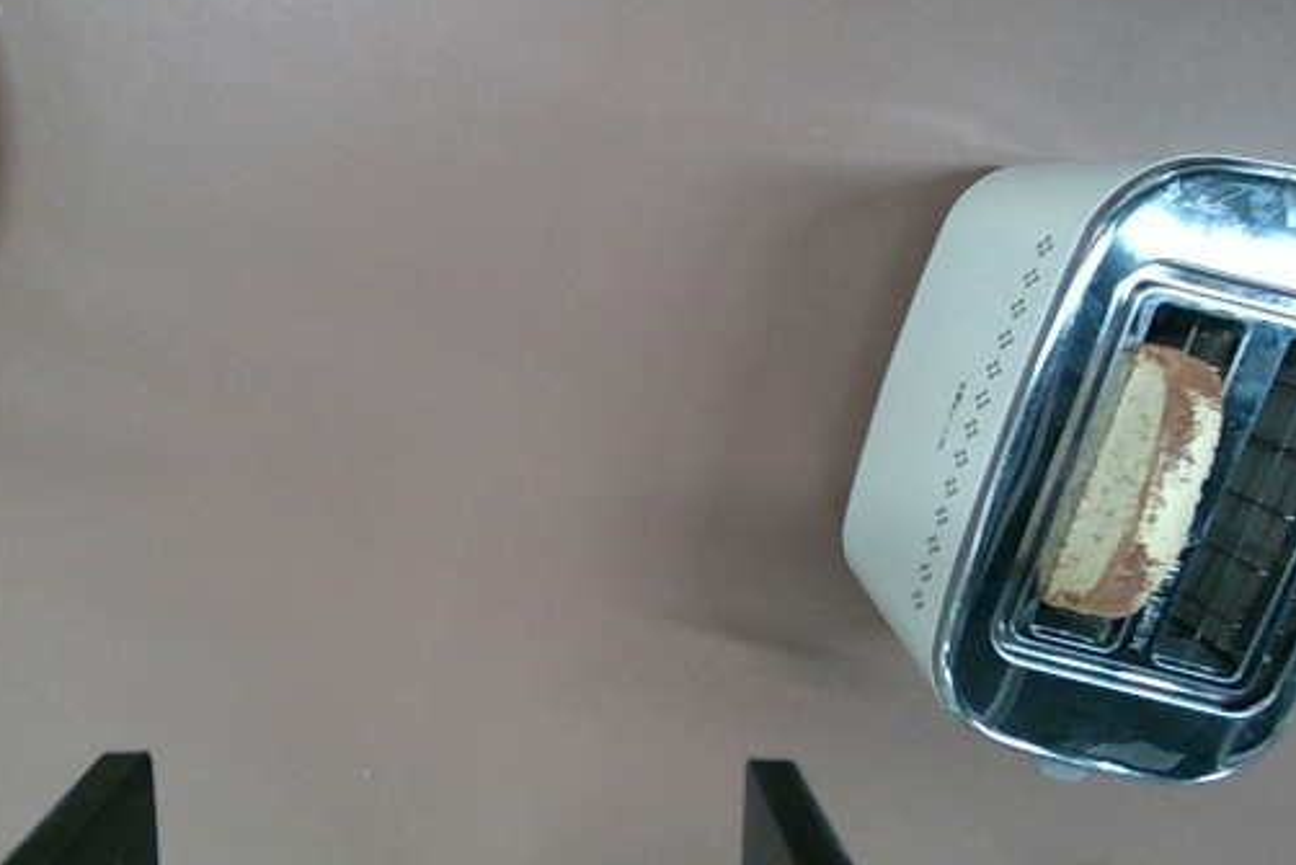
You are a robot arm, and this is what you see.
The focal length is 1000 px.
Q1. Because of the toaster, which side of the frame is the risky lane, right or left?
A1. right

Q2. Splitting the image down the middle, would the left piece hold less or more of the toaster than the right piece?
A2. less

